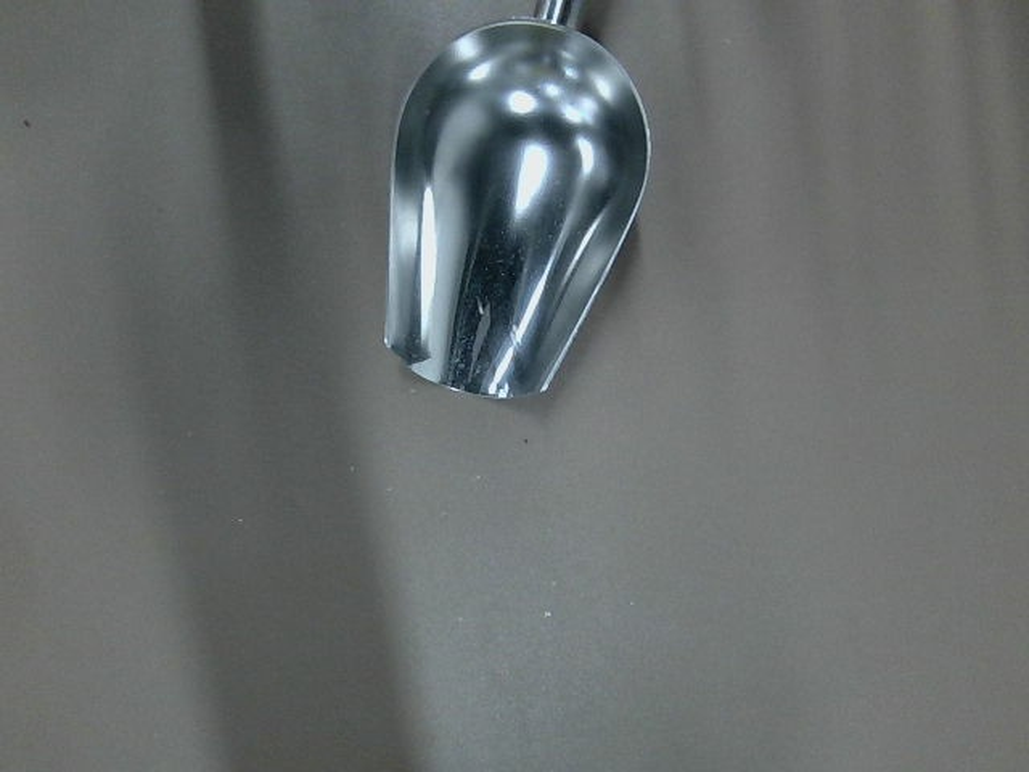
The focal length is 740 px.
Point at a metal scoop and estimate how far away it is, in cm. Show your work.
Location: (515, 225)
Edges: (391, 193), (638, 203)
Size in pixels = sqrt((638 - 391)^2 + (203 - 193)^2) = 247 px
Actual size ≈ 9.7 cm
Depth = focal length * actual size / size in pixels = 740 * 9.7 / 247 = 29.1 cm
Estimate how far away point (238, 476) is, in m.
0.33
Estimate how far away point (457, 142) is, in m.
0.28
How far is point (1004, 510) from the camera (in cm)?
33.9
